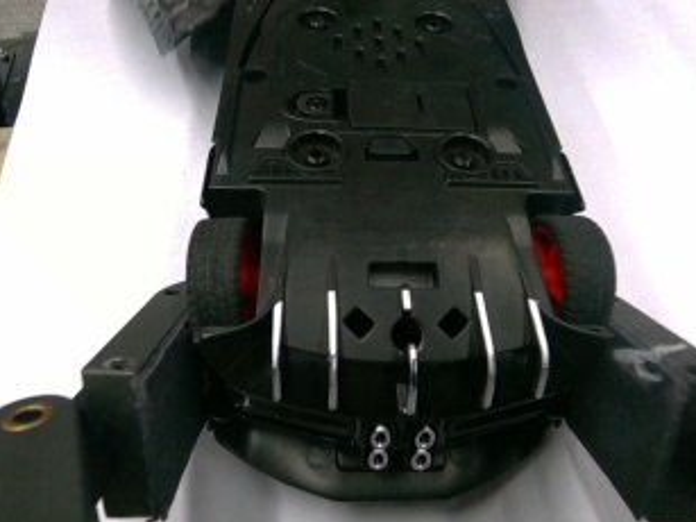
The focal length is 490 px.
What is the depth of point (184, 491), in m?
0.096
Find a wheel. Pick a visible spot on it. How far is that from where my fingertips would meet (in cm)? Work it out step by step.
Where the fingertips would meet: at (371, 301), depth ≈ 11.2 cm
Wheel: at (225, 248), depth ≈ 7.3 cm
Ahead = object depth − fingertip depth = 7.3 − 11.2 = -3.9 cm
Right of the fingertips ≈ -2.5 cm
Down from the fingertips ≈ -1.0 cm
Total distance = √(ahead² + right² + down²) = √((-3.9)² + (-2.5)² + (-1.0)²) = 4.7 cm
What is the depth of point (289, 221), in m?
0.074
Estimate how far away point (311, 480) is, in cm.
7.6
